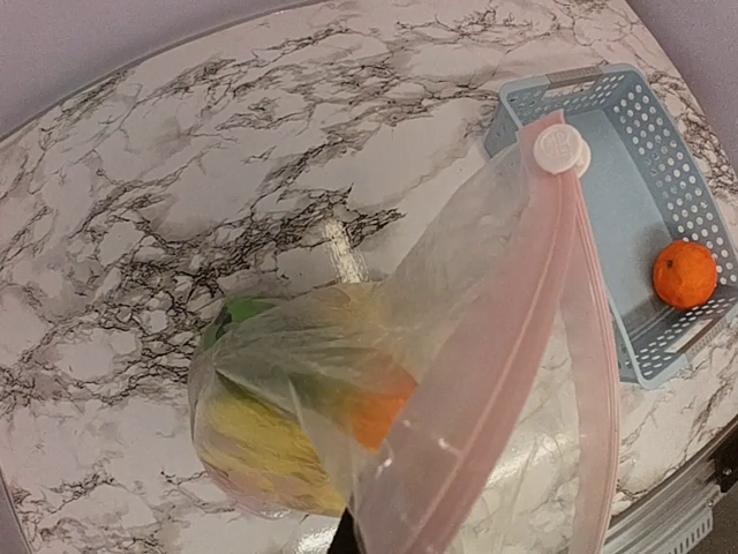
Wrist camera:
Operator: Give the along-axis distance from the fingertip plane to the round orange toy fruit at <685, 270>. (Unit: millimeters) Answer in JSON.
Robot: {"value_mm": 224}
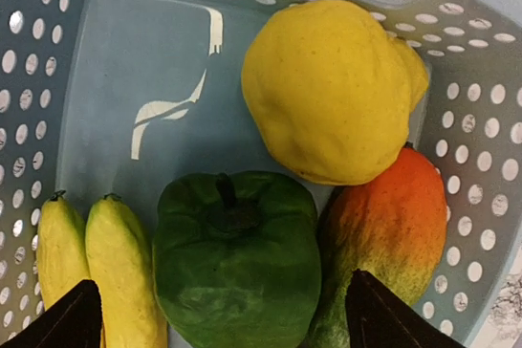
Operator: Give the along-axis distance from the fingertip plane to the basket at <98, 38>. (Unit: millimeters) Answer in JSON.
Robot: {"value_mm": 98}
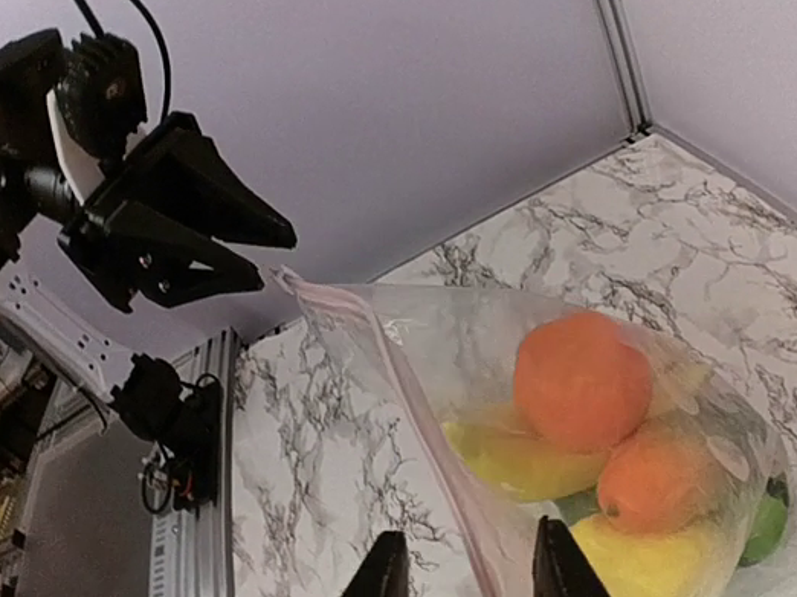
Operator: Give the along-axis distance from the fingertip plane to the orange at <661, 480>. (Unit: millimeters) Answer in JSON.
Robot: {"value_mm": 97}
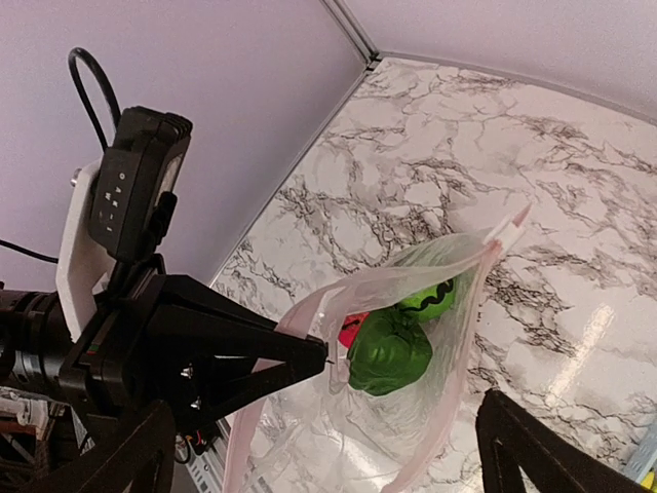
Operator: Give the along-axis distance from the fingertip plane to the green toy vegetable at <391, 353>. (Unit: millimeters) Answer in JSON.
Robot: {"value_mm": 170}
